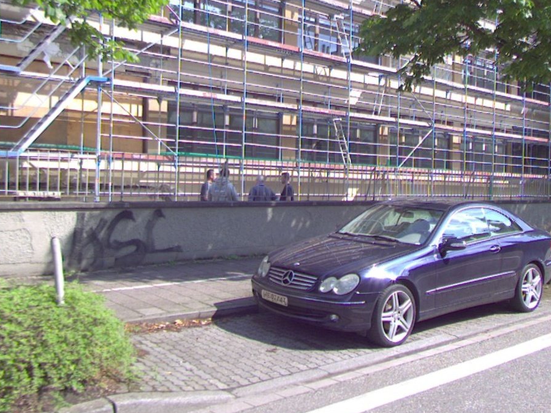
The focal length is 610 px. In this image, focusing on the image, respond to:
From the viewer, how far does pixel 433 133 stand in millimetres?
30160

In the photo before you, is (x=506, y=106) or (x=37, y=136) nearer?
(x=37, y=136)

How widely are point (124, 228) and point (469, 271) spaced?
5.13 meters

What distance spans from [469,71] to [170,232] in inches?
1034

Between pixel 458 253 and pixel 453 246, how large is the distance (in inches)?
9.7

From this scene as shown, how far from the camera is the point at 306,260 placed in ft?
20.1

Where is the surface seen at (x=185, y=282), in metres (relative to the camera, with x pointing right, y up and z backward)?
(-1.23, -0.99, -8.34)

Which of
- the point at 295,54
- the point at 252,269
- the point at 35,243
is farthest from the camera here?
the point at 295,54

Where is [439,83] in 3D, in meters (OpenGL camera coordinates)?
(7.71, 5.57, -28.55)

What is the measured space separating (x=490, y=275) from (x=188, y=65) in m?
15.2

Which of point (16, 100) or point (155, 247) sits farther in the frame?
point (16, 100)

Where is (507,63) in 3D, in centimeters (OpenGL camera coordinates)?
(418, 249, -1094)

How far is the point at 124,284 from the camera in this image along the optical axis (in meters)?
8.09

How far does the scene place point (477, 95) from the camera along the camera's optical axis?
3211 centimetres

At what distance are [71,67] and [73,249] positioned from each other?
1083 centimetres

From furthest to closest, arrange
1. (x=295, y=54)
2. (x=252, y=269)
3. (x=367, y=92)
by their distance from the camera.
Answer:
(x=367, y=92) → (x=295, y=54) → (x=252, y=269)

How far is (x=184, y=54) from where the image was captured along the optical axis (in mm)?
20287

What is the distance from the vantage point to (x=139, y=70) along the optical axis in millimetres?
19238

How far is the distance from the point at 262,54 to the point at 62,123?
7987 millimetres

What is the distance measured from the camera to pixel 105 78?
1696 centimetres

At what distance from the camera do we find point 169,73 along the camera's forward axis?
1994cm

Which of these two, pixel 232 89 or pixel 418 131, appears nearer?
pixel 232 89

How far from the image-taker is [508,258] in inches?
294
